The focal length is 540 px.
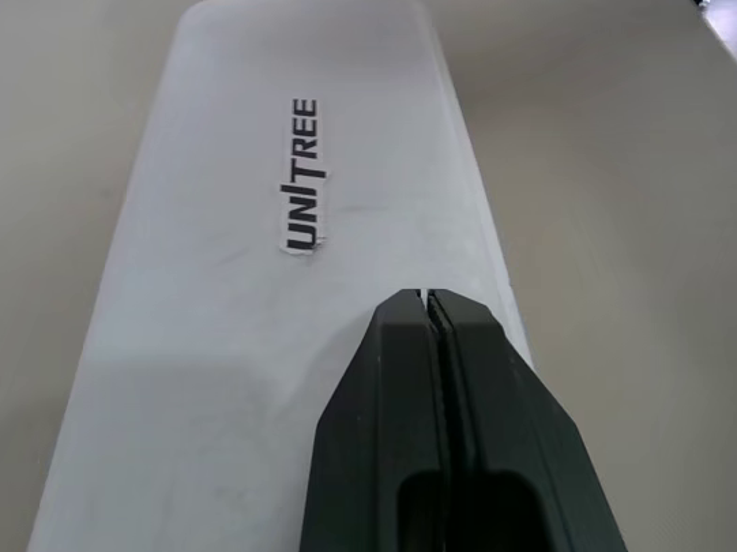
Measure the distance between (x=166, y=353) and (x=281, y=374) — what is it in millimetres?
22

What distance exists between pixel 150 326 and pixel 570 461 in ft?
0.257

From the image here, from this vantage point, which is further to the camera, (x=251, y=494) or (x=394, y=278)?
(x=394, y=278)

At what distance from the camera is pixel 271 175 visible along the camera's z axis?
0.124m

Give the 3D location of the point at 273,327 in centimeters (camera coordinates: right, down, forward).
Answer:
(-1.8, 1.0, 10.3)

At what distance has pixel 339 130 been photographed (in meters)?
0.133

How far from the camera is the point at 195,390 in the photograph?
0.097 metres

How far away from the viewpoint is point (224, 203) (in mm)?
120

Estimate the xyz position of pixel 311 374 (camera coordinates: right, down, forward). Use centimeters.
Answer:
(-1.0, 1.8, 9.7)

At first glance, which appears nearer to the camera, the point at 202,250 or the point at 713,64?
the point at 202,250

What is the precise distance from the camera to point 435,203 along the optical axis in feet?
0.405

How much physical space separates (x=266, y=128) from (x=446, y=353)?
82mm

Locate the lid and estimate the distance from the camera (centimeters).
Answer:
(254,186), 12.2 centimeters

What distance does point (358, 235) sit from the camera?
0.379ft

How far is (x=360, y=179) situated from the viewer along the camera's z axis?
12.4cm

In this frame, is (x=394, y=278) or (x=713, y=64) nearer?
(x=394, y=278)

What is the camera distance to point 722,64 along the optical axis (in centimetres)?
21.2
